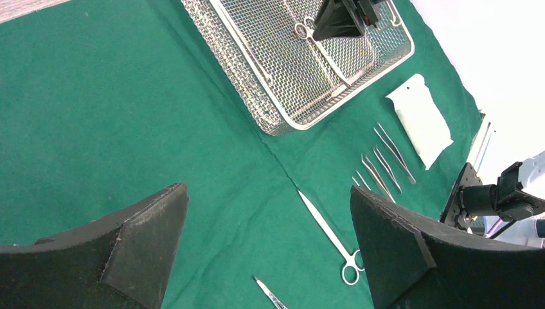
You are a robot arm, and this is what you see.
The tweezers at (392, 147) sits on which side of the fingers, left or right?
=> right
how far sideways is the scissors at (351, 264) from the tool tip
=> right: 11.8 cm
i need the depth for the scissors at (351, 264)
=> 40.3 cm
At what distance from the camera does the tweezers at (392, 147) appear?
=> 51.0 cm
